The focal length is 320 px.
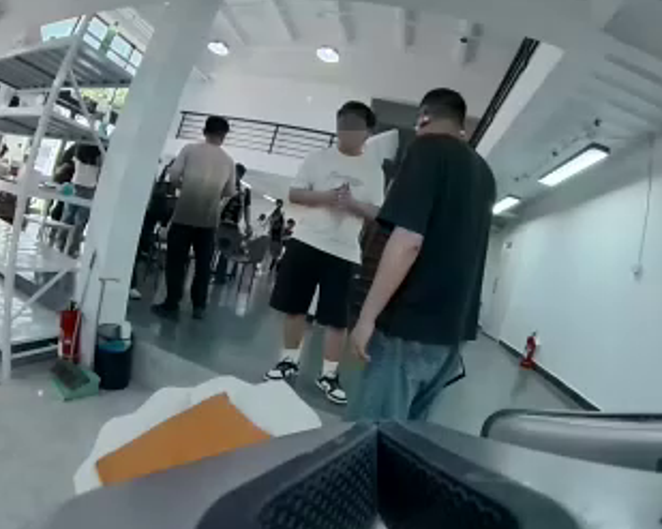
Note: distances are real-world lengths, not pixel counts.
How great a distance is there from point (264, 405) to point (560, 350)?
10.917 feet

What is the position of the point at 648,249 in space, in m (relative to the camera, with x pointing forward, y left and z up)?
(1.916, -2.585, 0.133)

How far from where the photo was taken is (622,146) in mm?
2353

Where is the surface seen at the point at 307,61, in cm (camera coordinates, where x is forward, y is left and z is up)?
(768.5, 72.3, 531.3)

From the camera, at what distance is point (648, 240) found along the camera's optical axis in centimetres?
193.4

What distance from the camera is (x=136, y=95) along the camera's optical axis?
1.717 m

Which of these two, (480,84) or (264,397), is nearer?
(264,397)

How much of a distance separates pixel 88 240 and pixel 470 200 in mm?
2069

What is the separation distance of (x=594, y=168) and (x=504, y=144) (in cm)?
127.0

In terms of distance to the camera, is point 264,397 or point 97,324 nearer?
point 264,397

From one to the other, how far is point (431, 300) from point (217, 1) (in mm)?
2429

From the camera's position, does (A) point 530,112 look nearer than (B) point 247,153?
Yes

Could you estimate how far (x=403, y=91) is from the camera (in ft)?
23.441

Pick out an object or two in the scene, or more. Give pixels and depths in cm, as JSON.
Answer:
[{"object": "pillow", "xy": [185, 437], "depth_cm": 94.6}]

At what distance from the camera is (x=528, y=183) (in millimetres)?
4246

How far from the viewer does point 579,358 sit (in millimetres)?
2560

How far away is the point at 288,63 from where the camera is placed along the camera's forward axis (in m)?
7.832

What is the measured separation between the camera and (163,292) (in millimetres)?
3126
